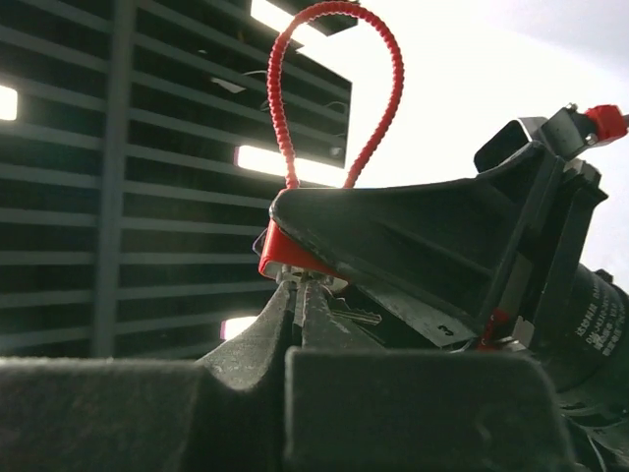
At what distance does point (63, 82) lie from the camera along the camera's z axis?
1.76 metres

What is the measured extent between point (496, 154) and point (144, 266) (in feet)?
6.46

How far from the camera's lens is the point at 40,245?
5.756 feet

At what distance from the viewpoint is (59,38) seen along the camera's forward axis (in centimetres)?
172.5

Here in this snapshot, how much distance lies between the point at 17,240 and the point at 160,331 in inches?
28.55

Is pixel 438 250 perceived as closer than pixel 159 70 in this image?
Yes

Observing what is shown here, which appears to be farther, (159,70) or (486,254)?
(159,70)

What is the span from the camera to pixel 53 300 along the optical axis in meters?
1.76

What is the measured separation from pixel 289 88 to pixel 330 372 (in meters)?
2.53

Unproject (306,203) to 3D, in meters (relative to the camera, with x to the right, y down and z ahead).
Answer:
(-0.003, -0.011, 0.150)

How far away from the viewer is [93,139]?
5.943 ft

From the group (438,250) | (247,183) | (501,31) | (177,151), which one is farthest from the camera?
(247,183)

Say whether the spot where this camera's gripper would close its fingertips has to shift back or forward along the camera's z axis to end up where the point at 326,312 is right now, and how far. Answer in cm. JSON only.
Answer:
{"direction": "back", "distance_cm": 4.1}

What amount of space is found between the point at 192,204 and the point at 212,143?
31.3cm

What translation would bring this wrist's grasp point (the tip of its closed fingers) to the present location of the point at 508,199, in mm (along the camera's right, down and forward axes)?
(81, -34, 16)

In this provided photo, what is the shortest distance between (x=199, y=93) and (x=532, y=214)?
2058 mm

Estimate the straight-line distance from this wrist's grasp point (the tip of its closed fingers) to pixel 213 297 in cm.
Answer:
214.1

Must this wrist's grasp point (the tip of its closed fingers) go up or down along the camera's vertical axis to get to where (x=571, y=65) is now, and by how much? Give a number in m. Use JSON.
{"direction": "up", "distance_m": 0.296}

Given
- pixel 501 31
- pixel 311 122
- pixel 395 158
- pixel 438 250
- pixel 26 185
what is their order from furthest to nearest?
pixel 311 122 > pixel 26 185 > pixel 395 158 > pixel 501 31 > pixel 438 250

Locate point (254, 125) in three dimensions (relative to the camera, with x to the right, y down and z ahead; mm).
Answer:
(-310, -568, 2202)

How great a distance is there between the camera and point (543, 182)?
0.17 m

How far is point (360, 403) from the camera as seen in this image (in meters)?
0.03

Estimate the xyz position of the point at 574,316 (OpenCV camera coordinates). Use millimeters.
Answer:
(97, 30, 156)

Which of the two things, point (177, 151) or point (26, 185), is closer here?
point (26, 185)

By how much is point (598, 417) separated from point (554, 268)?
0.07 meters

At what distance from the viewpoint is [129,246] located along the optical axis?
194.8 cm

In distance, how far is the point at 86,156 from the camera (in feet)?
5.97
